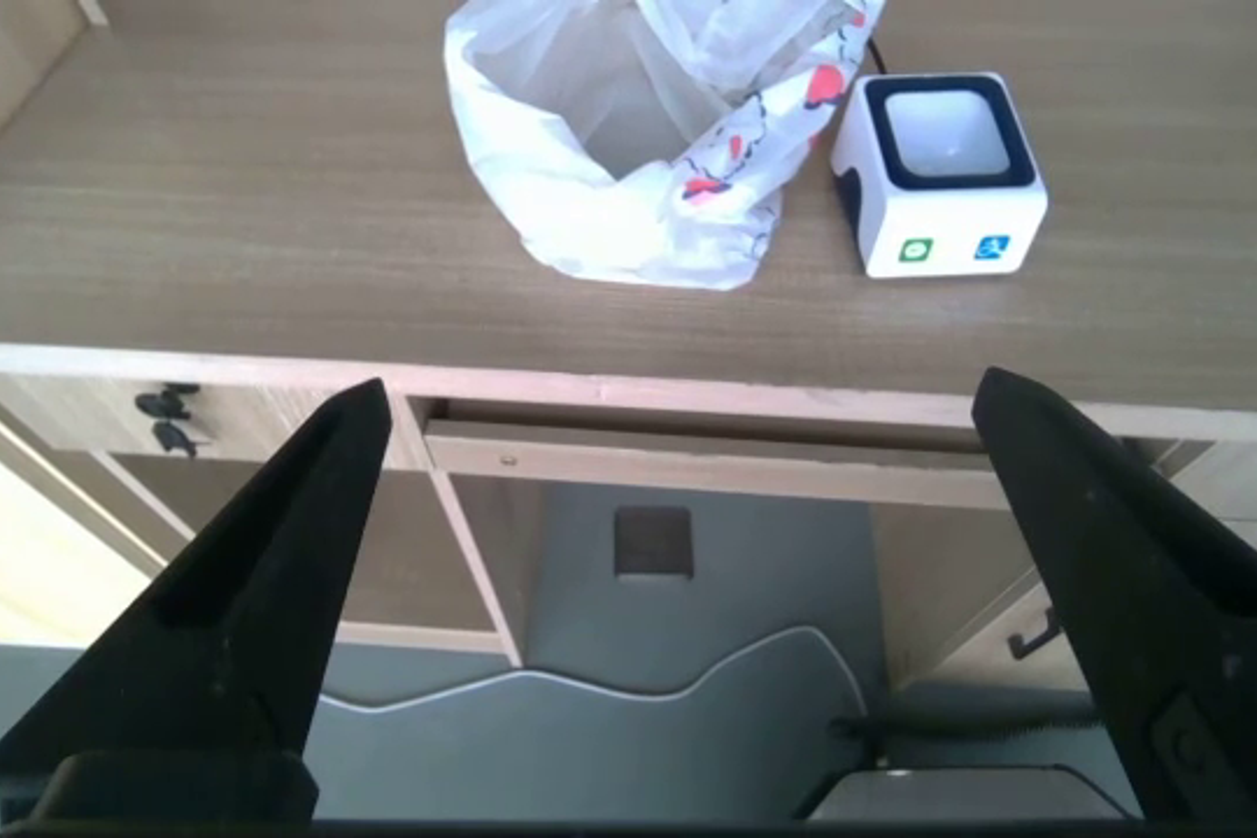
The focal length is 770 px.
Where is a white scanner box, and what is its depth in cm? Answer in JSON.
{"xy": [941, 187], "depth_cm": 41.6}
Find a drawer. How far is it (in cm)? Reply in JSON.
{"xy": [82, 415], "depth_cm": 51.0}
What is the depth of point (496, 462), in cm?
53.4
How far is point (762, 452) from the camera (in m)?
0.51
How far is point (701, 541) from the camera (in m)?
1.12
